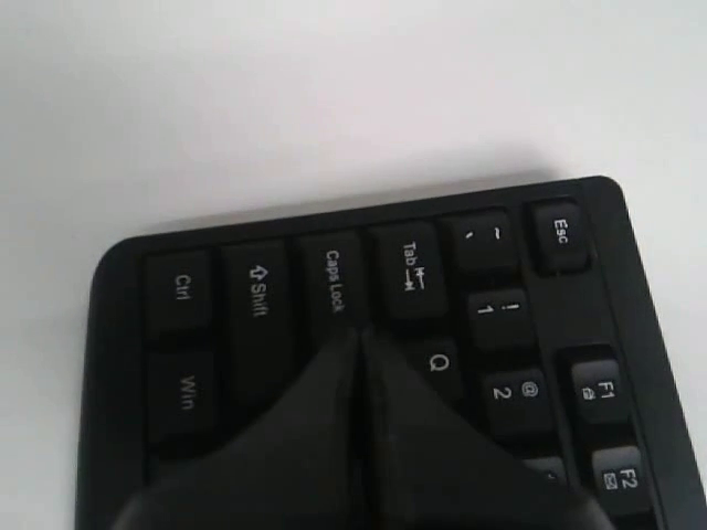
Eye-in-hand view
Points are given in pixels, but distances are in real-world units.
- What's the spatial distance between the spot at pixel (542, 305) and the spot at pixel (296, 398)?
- Best guess: 7.7 cm.
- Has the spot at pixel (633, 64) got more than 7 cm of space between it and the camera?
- yes
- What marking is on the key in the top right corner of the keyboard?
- The white letters "Esc".
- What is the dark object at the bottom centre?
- It looks like the gripper's dark, blurry fingers.
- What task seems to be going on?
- The gripper seems to be reaching toward a keyboard, perhaps to press a key.
